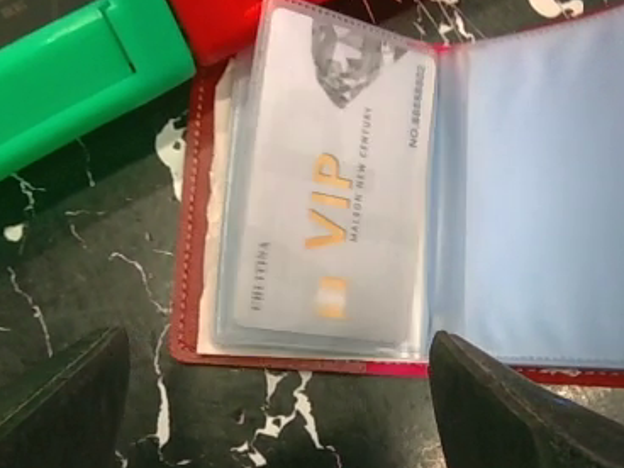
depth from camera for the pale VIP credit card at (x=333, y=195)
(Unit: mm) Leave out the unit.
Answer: 188
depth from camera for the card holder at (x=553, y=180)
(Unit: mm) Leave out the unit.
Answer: 184
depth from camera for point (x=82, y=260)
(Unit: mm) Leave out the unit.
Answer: 200
